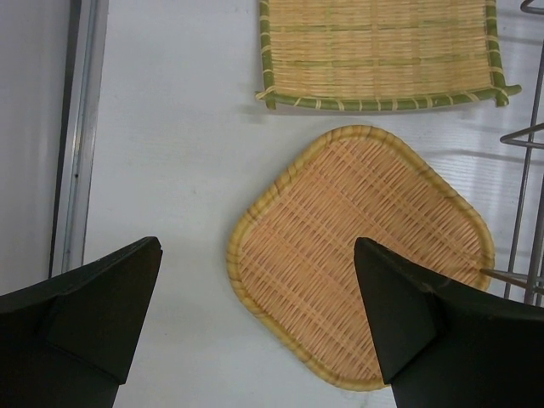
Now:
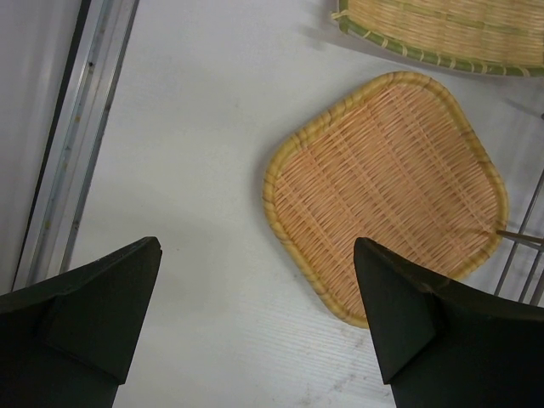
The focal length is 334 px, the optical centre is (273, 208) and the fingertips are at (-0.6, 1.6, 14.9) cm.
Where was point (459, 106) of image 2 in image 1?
[409, 147]
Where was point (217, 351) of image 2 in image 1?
out of view
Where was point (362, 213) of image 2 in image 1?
[335, 270]
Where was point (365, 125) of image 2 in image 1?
[316, 185]
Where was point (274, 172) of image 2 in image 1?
[233, 251]
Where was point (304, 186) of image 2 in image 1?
[269, 256]
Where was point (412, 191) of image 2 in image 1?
[384, 239]
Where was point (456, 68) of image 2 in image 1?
[400, 108]
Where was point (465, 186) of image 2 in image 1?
[438, 224]
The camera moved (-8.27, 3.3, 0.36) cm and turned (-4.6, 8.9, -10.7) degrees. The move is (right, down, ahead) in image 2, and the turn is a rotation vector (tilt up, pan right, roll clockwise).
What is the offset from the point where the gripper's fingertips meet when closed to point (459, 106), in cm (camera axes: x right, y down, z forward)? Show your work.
Match in image 1: (409, 147)
Lens distortion: small
Without the rotation = (409, 147) rotated by (4.6, -8.9, 10.7) degrees = (364, 144)
Disparity in x = 364 - 459 = -95 px
Pixels from centre = 364 - 273 = 91 px
Depth = (focal length * move right - pixels from centre * move ahead) / disparity = (334 * (-8.27) - 91 * 0.36) / (-95) = (-2762.18 - 32.76) / (-95) = -2794.94 / (-95) = 29.4 cm
Right of the camera: about 16.6 cm
Down from the camera: about -9.1 cm
From the fingertips = (right, down, depth) - fingertips = (16.6, -9.1, 29.4) - (-0.6, 1.6, 14.9) = (17.2, -10.7, 14.5) cm
Between the fingers? no
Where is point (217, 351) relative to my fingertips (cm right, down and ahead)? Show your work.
Match in image 1: out of view, so can't triangulate
Depth: about 31.2 cm
Right of the camera: about -5.3 cm
Down from the camera: about 13.5 cm
From the fingertips = (right, down, depth) - fingertips = (-5.3, 13.5, 31.2) - (-0.6, 1.6, 14.9) = (-4.7, 11.9, 16.3) cm
Between the fingers? no
